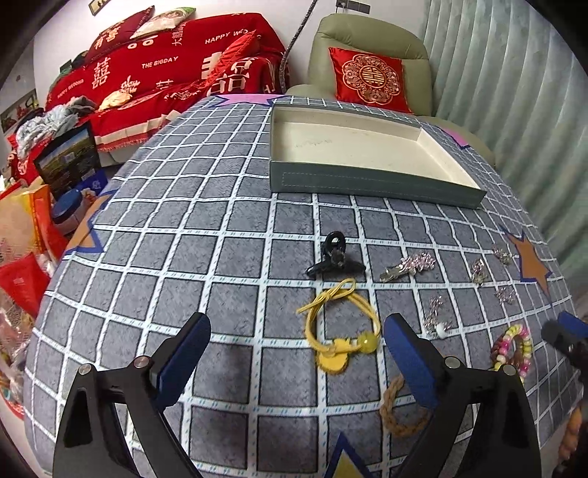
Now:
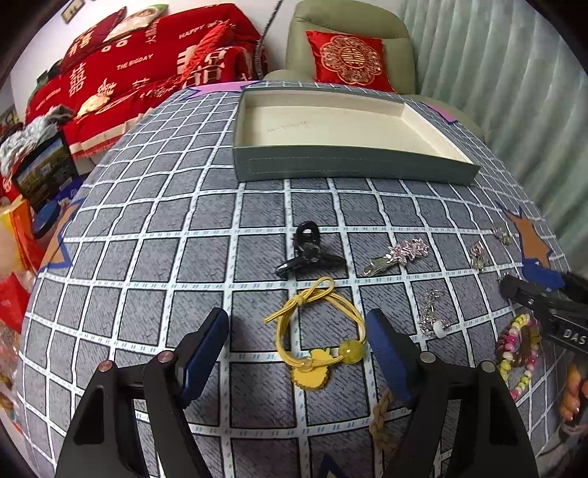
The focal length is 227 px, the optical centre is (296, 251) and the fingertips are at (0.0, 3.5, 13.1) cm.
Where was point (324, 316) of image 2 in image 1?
[345, 312]
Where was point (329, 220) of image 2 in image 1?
[351, 232]
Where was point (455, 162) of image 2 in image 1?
[463, 187]
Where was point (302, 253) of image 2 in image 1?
[330, 258]
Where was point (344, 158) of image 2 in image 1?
[366, 179]
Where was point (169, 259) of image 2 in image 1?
[207, 254]
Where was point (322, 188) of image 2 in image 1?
[345, 204]
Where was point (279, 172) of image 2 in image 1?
[308, 186]
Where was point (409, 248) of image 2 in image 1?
[418, 261]
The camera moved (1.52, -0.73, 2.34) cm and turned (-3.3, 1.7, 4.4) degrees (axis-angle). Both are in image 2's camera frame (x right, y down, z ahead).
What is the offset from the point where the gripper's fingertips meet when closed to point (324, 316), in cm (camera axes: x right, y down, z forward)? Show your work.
Match in image 1: (345, 312)
Lens distortion: small
Corrected for the turn = (345, 312) rotated by (3.3, -1.7, -4.4) degrees = (341, 294)
Shift in y = 294 - 316 = -22 px
Pixels from centre = 294 - 251 = 43 px
Depth = (focal length * move down - pixels from centre * move ahead) / shift = (227 * (-0.73) - 43 * 2.34) / (-22) = (-165.71 - 100.62) / (-22) = -266.33 / (-22) = 12.1 cm
Right of the camera = (x - centre x) * depth / focal length = (324 - 296) * 12.1 / 227 = 1.5 cm
Down from the camera = (y - centre y) * depth / focal length = (316 - 251) * 12.1 / 227 = 3.5 cm
Offset = (right, down, depth) - fingertips = (1.5, 3.5, 12.1) - (0.0, 3.5, 13.1) = (1.5, 0.0, -1.0) cm
Is that point where the fingertips would close? yes
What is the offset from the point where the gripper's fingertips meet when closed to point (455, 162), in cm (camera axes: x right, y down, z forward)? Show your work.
Match in image 1: (463, 187)
Lens distortion: too large to triangulate
Depth ≈ 19.3 cm
Right of the camera ≈ 17.7 cm
Down from the camera ≈ -9.9 cm
Offset = (right, down, depth) - fingertips = (17.7, -9.9, 19.3) - (0.0, 3.5, 13.1) = (17.7, -13.4, 6.2) cm
Is that point where the fingertips would close? no
